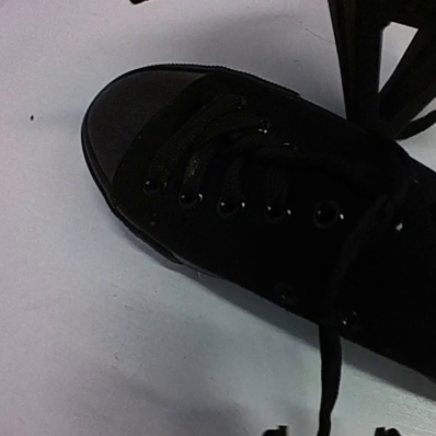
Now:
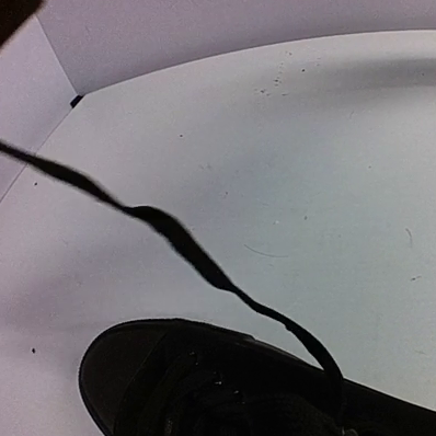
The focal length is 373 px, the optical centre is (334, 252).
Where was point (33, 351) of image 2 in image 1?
[31, 118]
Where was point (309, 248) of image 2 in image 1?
hidden
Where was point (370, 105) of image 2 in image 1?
out of view
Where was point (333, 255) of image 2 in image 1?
hidden
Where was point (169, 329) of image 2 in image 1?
[214, 71]
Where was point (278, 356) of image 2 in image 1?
[343, 118]
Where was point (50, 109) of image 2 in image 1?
out of view
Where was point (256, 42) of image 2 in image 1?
out of view
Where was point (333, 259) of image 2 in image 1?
hidden
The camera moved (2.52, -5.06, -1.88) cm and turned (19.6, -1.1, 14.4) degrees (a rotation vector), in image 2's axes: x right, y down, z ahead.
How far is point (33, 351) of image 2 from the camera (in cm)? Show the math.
In image 1: (31, 118)
Lens distortion: too large to triangulate
Estimated depth ≈ 22.9 cm
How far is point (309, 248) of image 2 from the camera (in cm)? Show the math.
In image 1: hidden, so can't triangulate
Estimated depth ≈ 24.7 cm
